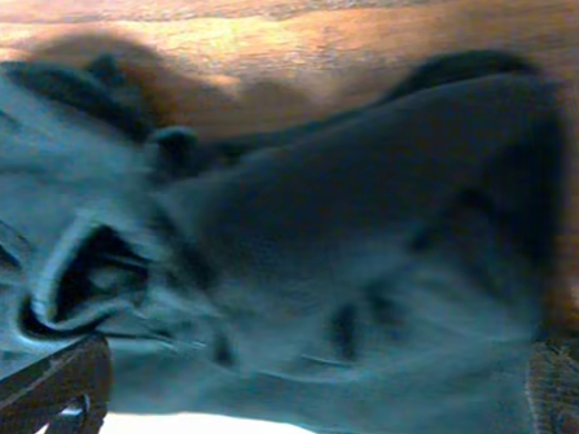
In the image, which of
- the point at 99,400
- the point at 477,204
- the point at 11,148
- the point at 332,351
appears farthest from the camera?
the point at 11,148

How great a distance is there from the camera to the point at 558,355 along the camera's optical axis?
79 mm

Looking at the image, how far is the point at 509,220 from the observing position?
113mm

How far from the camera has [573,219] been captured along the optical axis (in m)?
0.11

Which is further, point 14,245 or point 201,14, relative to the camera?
point 14,245

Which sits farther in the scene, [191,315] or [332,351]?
[191,315]

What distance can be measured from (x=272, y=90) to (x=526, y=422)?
5.32 inches

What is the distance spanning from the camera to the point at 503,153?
0.11m

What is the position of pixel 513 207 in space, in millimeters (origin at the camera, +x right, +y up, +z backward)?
(62, 3, -112)

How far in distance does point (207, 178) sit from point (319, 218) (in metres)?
0.05

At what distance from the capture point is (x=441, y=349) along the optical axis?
4.95 inches

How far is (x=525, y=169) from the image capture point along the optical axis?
0.11m

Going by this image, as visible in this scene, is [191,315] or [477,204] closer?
[477,204]

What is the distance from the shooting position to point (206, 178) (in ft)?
0.48

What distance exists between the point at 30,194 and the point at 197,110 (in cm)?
10.3

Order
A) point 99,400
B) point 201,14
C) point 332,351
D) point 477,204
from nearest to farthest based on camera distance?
point 99,400
point 477,204
point 332,351
point 201,14

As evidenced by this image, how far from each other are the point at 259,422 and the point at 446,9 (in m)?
0.16

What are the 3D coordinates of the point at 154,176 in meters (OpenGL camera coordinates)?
(-0.051, 0.015, -0.165)

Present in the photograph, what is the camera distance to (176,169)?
16.1 centimetres

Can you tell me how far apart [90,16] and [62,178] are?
0.07 m

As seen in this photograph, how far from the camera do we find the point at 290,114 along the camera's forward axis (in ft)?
0.48

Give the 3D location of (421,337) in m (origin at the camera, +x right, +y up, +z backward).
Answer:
(0.040, -0.037, -0.126)

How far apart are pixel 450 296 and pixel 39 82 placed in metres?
0.18
